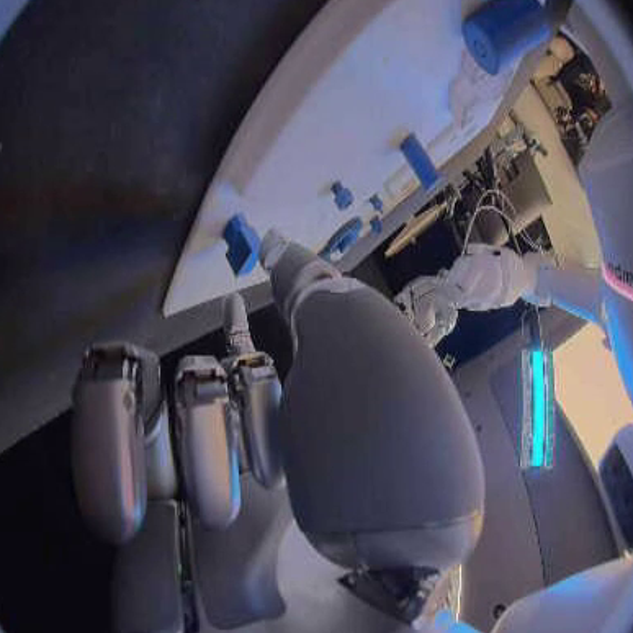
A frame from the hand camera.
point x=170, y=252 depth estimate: 115 mm.
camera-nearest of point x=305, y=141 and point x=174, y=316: Point x=305, y=141.
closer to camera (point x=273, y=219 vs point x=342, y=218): Point x=273, y=219.
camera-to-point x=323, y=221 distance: 230 mm.
